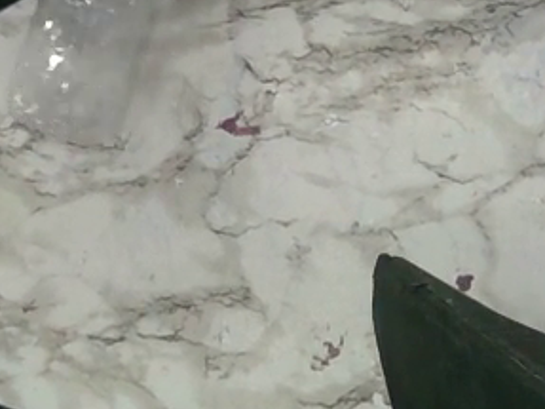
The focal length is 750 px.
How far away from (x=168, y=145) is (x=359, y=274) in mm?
139

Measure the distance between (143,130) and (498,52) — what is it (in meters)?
0.21

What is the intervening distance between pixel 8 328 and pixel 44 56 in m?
0.19

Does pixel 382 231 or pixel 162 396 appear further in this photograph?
pixel 162 396

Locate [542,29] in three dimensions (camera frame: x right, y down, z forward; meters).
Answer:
(0.122, -0.080, 0.353)

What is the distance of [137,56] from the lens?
1.490 ft

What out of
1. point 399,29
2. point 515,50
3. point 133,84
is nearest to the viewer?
point 515,50

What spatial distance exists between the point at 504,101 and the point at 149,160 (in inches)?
8.13

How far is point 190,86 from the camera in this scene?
0.44 meters

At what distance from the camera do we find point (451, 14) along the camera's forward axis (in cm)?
37.1

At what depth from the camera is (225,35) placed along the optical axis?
42.7 cm

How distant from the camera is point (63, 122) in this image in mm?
483

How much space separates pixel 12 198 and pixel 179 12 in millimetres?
182

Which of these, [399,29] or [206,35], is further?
[206,35]

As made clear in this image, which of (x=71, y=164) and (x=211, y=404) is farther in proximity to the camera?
(x=71, y=164)

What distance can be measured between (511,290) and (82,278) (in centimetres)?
26.4

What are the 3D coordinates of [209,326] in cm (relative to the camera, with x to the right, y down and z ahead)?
(-3.8, 7.1, 44.0)

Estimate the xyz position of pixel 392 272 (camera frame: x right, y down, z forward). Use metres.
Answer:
(0.022, 0.013, 0.143)

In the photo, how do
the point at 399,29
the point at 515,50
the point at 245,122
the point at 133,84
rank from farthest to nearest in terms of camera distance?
the point at 133,84, the point at 245,122, the point at 399,29, the point at 515,50

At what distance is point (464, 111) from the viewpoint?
0.37 meters

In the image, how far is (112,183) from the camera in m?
0.47

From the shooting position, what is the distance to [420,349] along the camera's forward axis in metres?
0.12

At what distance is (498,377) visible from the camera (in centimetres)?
9.4
